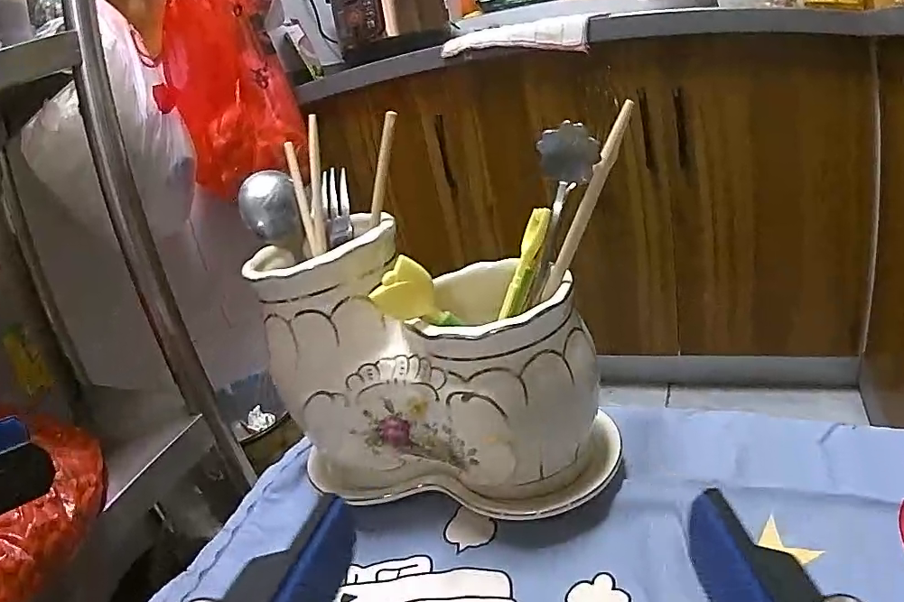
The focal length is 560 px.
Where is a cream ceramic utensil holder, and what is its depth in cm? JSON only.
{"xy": [489, 407], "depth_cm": 23.5}
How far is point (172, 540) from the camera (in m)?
0.73
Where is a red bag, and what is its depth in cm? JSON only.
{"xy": [229, 85], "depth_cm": 78.9}
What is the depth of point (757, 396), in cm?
113.1
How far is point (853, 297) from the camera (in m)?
0.96
